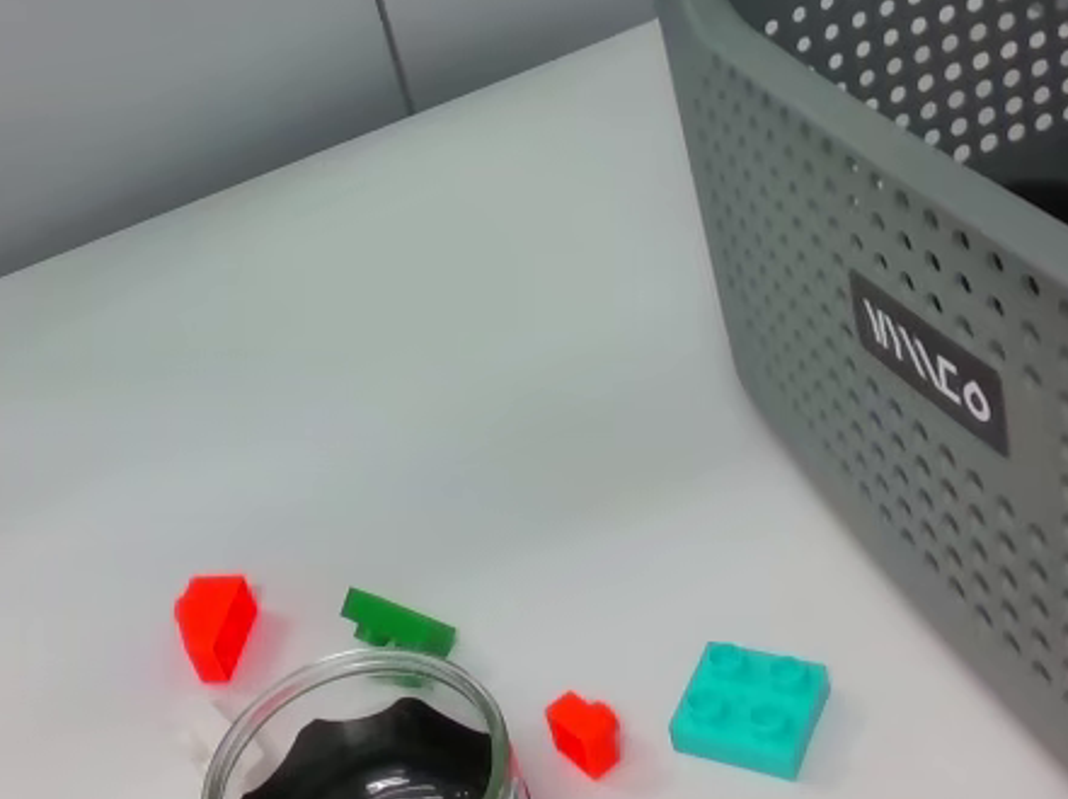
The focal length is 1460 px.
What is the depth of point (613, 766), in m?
0.385
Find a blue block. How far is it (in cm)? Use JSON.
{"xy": [749, 710], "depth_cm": 37.3}
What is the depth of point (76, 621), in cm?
50.0
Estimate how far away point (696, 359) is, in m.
0.515
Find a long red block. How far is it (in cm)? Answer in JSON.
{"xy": [216, 608], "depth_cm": 45.8}
